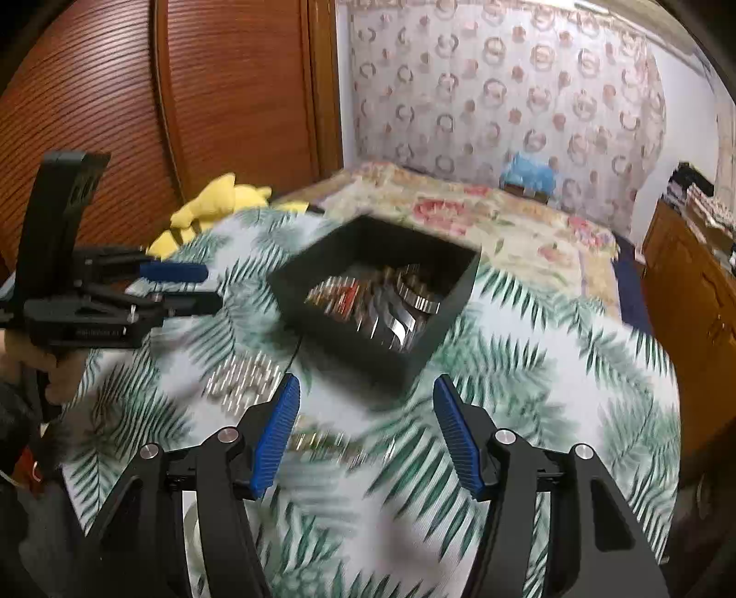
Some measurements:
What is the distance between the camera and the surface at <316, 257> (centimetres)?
About 25.2 cm.
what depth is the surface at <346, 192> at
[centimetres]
About 112.8 cm.
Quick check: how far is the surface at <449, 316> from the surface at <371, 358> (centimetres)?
About 7.3 cm.
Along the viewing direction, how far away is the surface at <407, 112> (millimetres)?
About 1703 mm.
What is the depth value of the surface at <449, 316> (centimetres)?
About 21.3 cm.
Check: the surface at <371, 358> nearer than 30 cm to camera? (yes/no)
Yes.
